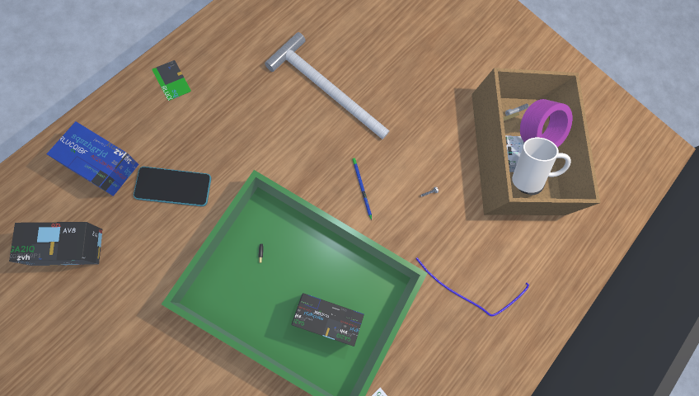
Out of the box at pixel <327, 319> and the spot at <280, 49>, the one further from the camera is the spot at <280, 49>.
The distance from the camera to the phone at pixel <172, 186> is 913 mm.
The spot at <258, 348> lies at roughly 862 mm from the camera.
As far as I can tell, the spot at <515, 53> is 1125 mm from the camera.
